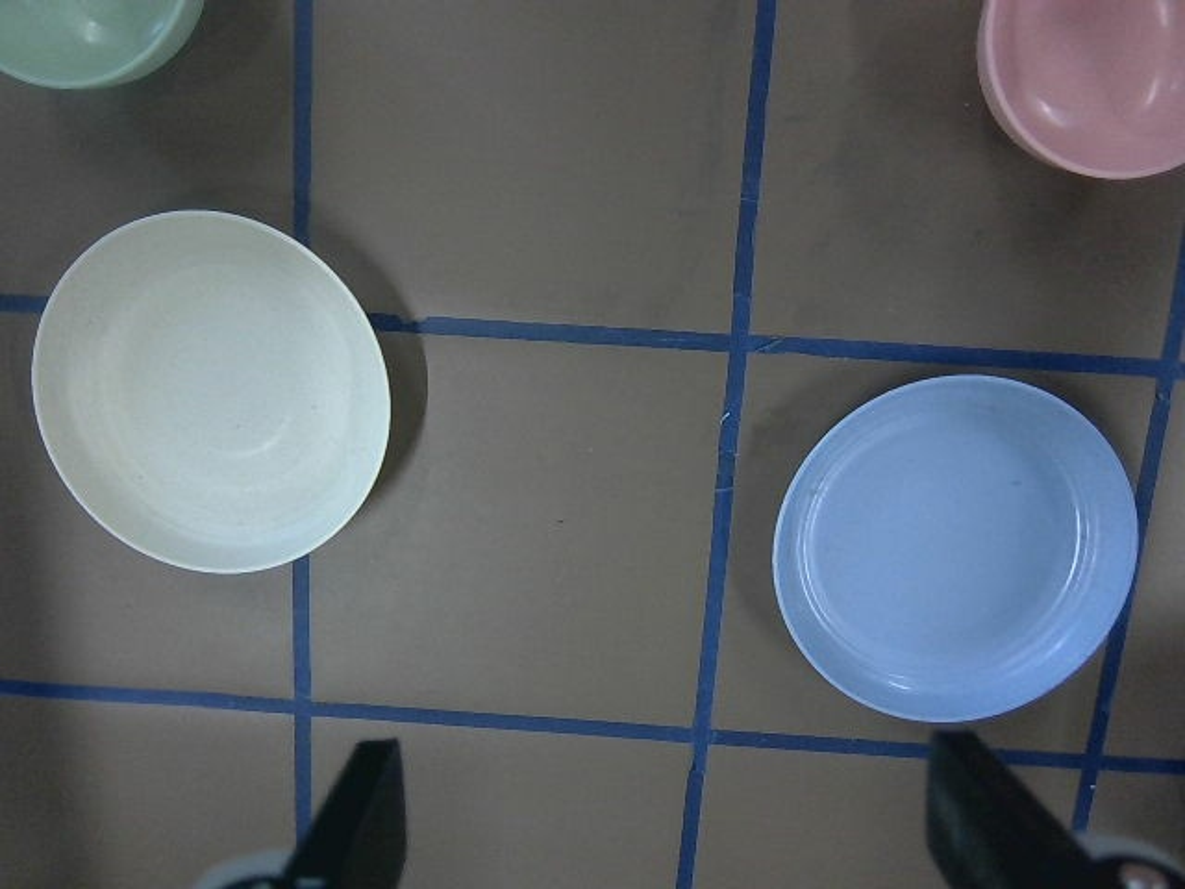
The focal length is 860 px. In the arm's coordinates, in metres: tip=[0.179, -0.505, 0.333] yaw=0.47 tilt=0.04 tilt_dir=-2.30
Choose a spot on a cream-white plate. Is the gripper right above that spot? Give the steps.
Cream-white plate: at (212, 389)
Where the gripper would land: (638, 470)
Gap right in the picture ≈ -0.243 m
Gap up in the picture ≈ 0.054 m
Picture right, in the arm's axes = (cos(yaw), sin(yaw)) = (cos(0.47), sin(0.47)) = (0.892, 0.453)
Picture up, in the arm's axes = (-sin(yaw), cos(yaw)) = (-0.453, 0.892)
Move = gap right · picture right + gap up · picture up = -0.243 · (0.892, 0.453) + 0.054 · (-0.453, 0.892) = (-0.241, -0.062) m
Target = tip + move = (0.179, -0.505) + (-0.241, -0.062) = (-0.062, -0.567) m
Length of the move = √((-0.241)² + (-0.062)²) = 0.249 m
Lined up (within 0.02 m)? 0.249 ≥ 0.02, so no
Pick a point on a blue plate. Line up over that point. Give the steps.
Blue plate: at (954, 547)
Where the gripper would land: (638, 470)
Gap right in the picture ≈ 0.183 m
Gap up in the picture ≈ -0.049 m
Picture right, in the arm's axes = (cos(yaw), sin(yaw)) = (cos(0.47), sin(0.47)) = (0.892, 0.453)
Picture up, in the arm's axes = (-sin(yaw), cos(yaw)) = (-0.453, 0.892)
Move = gap right · picture right + gap up · picture up = 0.183 · (0.892, 0.453) + (-0.049) · (-0.453, 0.892) = (0.185, 0.039) m
Target = tip + move = (0.179, -0.505) + (0.185, 0.039) = (0.364, -0.466) m
Length of the move = √(0.185² + 0.039²) = 0.189 m
Already lined up (within 0.02 m)? 0.189 ≥ 0.02, so no
